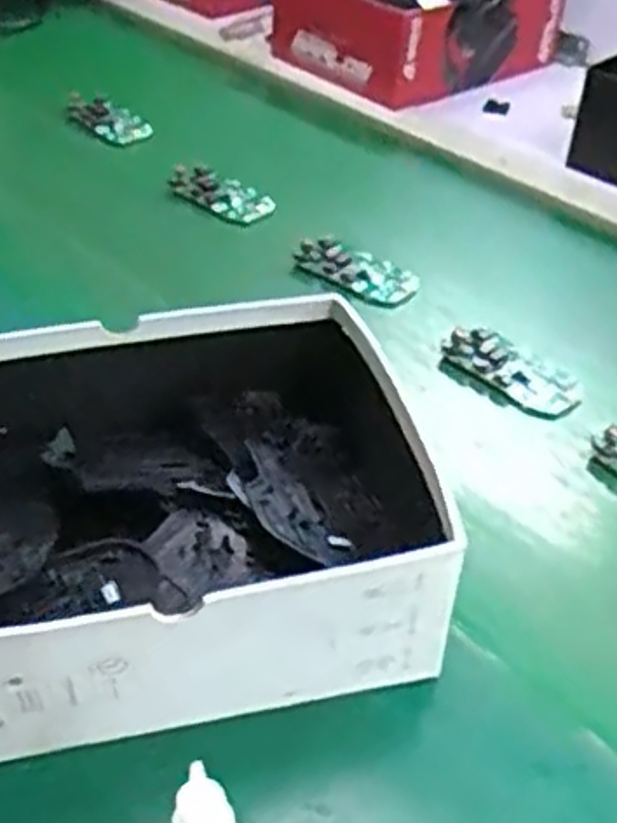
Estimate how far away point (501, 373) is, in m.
0.637
